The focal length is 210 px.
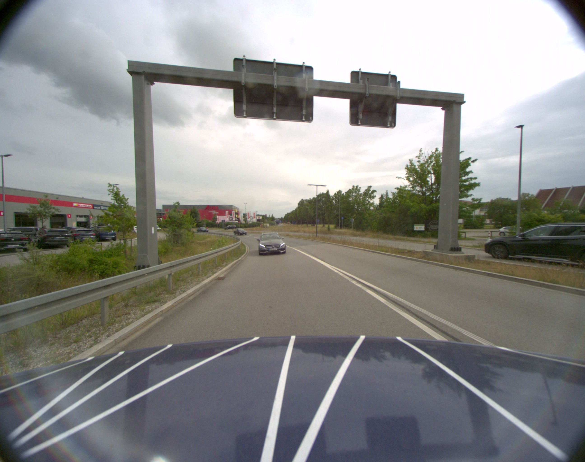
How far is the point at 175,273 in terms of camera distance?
5.69 meters

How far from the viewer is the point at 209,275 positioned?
804 centimetres

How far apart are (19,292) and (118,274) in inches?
190

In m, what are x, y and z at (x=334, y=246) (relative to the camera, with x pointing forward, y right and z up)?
(17.21, 3.40, -1.15)

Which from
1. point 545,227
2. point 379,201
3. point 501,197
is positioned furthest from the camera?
point 501,197

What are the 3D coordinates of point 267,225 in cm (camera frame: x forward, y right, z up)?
(7690, -970, 291)

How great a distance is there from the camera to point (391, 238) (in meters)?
21.8

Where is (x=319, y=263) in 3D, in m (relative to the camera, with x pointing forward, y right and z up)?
(10.04, 1.26, -1.49)

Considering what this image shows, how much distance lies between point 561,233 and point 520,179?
8.29 metres

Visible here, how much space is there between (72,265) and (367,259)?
1700 cm

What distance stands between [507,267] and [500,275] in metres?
1.67

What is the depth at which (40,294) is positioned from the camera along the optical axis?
974 cm

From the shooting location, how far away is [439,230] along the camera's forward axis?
8.70 metres

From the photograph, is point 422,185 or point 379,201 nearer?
point 422,185

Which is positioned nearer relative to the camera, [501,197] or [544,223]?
[544,223]

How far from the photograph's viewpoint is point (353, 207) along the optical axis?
36835 mm

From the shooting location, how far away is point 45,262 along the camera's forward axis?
10733 millimetres

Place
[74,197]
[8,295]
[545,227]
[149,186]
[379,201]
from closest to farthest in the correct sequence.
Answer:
1. [149,186]
2. [8,295]
3. [545,227]
4. [74,197]
5. [379,201]

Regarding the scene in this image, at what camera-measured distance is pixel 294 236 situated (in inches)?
1290

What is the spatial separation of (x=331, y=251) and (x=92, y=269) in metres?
15.8

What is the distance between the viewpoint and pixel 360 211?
3661 centimetres

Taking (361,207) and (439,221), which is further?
(361,207)

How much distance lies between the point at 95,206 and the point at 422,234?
61.3m
